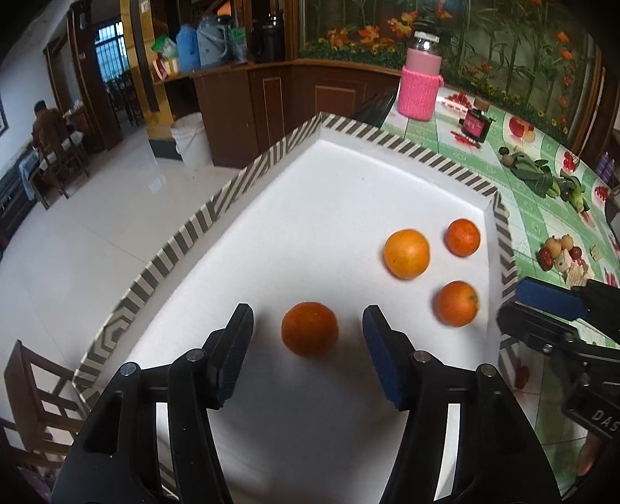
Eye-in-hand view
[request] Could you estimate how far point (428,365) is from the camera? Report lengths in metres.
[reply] 0.069
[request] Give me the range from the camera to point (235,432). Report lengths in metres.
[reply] 0.100
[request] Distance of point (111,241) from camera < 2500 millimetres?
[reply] yes
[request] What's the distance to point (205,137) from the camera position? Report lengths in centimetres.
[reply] 145.1
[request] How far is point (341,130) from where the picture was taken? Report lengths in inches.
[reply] 9.7
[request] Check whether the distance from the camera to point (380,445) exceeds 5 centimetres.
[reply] yes
